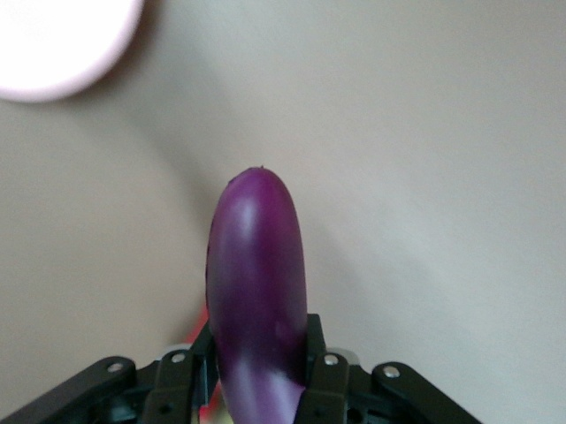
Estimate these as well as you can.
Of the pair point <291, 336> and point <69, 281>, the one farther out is point <69, 281>.
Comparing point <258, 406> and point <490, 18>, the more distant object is point <490, 18>.
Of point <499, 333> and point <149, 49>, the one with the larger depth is point <499, 333>.
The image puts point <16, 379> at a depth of 0.361 m.
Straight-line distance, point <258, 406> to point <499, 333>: 0.308 m.
